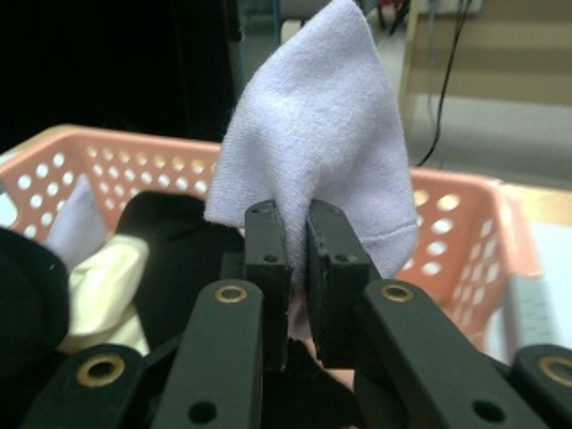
- As seen in the photo, which lies farther from the camera: the point at (79, 117) or the point at (474, 188)? Answer in a sentence.
- Given the point at (79, 117) and the point at (474, 188), the farther one from the lens is the point at (79, 117).
- For the point at (111, 201) and the basket located at (453, 222), whose distance to the camera is larger? Answer in a sentence.
- Of the two, the point at (111, 201) and the basket located at (453, 222), the farther is the point at (111, 201).
- If I'm looking through this camera, how far away is the point at (181, 277)? Answer in a sentence.
- From the lens, the point at (181, 277) is about 9.3 inches away.
- Find the real distance, not the image one, between the lavender cloth located at (319, 142) and the basket located at (453, 222). Answer in a sentence.
- Between the lavender cloth located at (319, 142) and the basket located at (453, 222), the distance is 5.4 inches.
- How far is the lavender cloth located at (319, 142) from where the picture was taken? Answer in a sentence.
- The lavender cloth located at (319, 142) lies at roughly 4.0 inches from the camera.
- How far is the point at (111, 201) from the point at (181, 277)? Answer in a sentence.
- distance from the point at (111, 201) to the point at (181, 277) is roughly 4.2 inches
